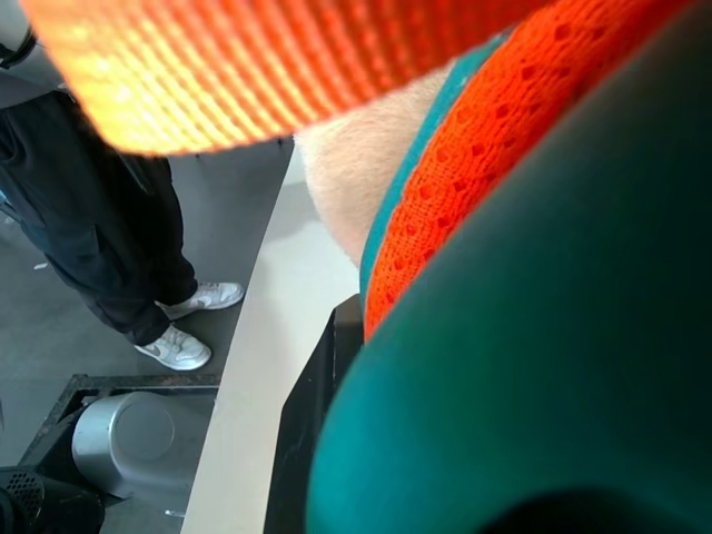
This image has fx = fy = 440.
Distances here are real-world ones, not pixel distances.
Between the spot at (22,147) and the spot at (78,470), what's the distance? Approximately 67.6 cm.
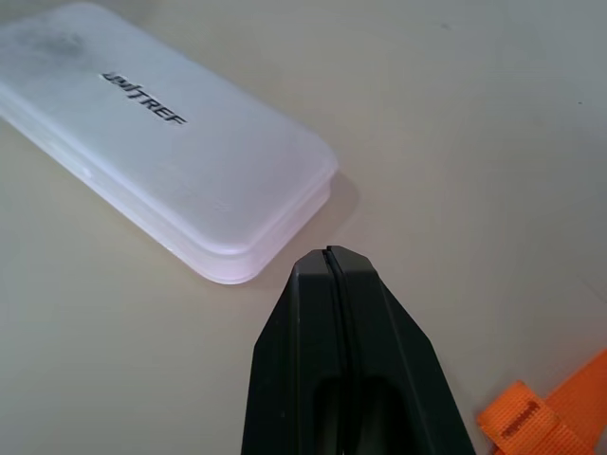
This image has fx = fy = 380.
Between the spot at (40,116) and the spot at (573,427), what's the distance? Approximately 20.9 cm.
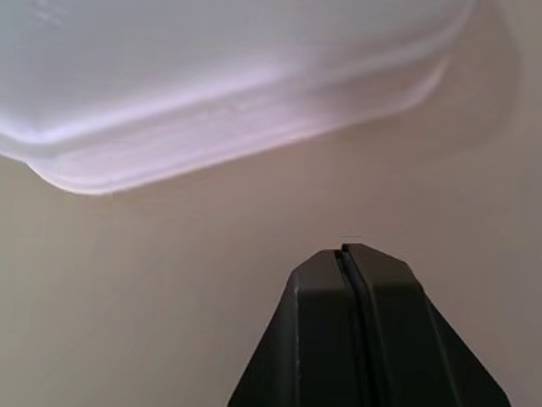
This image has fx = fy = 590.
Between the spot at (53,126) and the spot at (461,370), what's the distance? Approximately 7.3 cm.
